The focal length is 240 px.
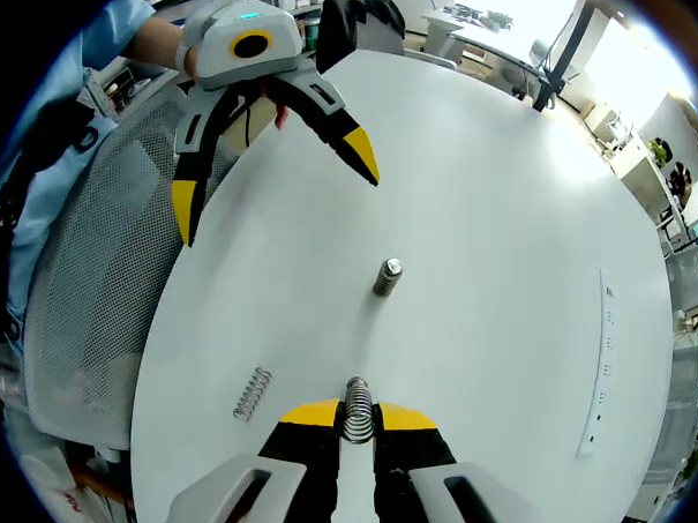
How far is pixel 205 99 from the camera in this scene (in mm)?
137

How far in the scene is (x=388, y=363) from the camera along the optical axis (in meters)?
0.20

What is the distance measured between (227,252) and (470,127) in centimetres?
40.4

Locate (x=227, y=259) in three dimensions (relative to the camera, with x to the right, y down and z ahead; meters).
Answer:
(-0.125, -0.005, 0.231)

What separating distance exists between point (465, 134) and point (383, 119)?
5.19 inches

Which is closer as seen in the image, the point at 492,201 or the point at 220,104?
the point at 220,104

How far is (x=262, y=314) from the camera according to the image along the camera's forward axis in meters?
0.21

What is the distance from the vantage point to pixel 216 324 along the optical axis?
0.20 metres

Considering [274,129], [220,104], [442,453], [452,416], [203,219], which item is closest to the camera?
[442,453]

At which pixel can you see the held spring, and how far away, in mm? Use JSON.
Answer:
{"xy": [359, 406], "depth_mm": 101}

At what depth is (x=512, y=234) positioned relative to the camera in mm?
251

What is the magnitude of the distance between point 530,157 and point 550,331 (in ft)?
0.99

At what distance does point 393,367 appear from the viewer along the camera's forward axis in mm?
195

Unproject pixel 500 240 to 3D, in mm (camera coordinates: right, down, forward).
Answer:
(175, -28, 247)

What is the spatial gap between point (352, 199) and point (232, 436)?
27.1 centimetres

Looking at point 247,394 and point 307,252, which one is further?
point 307,252

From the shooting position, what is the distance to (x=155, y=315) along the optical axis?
206mm

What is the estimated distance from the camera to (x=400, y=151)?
0.29m
